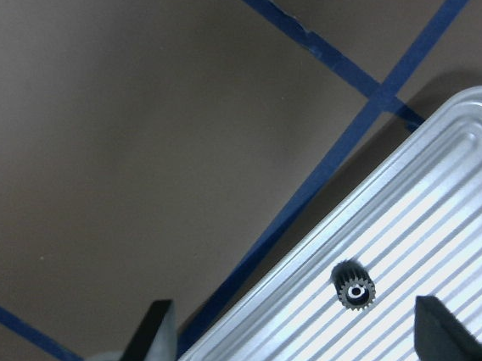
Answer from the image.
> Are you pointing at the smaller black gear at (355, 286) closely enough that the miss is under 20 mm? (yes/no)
No
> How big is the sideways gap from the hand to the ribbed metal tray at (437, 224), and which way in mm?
Best guess: 89 mm to the right.
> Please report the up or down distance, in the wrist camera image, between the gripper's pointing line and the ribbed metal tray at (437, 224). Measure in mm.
16 mm up in the wrist view.
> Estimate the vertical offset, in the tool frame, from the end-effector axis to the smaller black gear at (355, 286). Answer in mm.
The gripper should go 20 mm down.
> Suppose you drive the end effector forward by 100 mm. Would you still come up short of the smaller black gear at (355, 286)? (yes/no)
No
